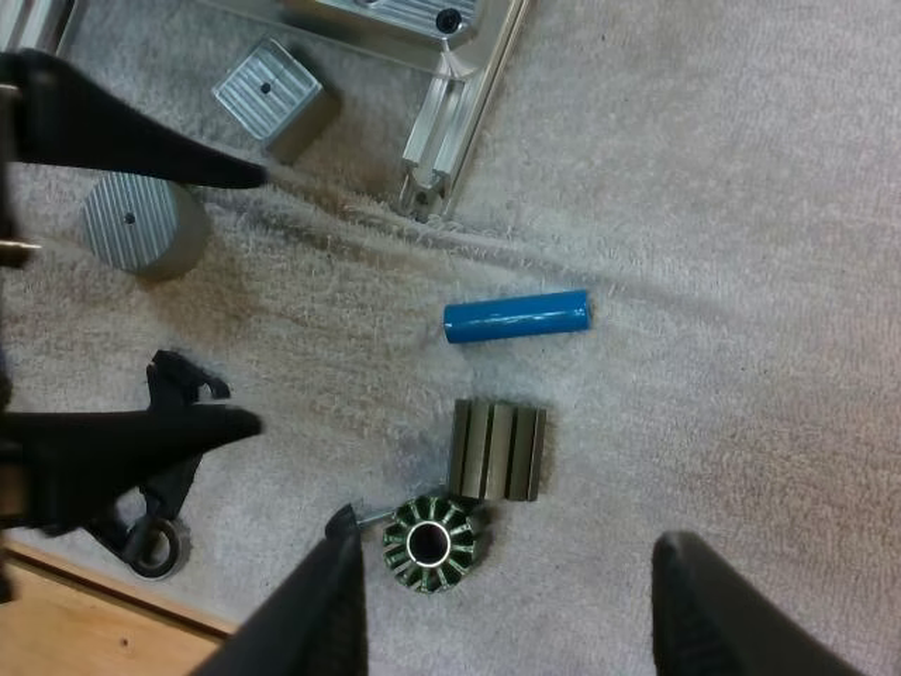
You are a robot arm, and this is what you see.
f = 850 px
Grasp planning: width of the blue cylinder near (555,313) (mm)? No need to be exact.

16

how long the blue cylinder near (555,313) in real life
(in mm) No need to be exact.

65

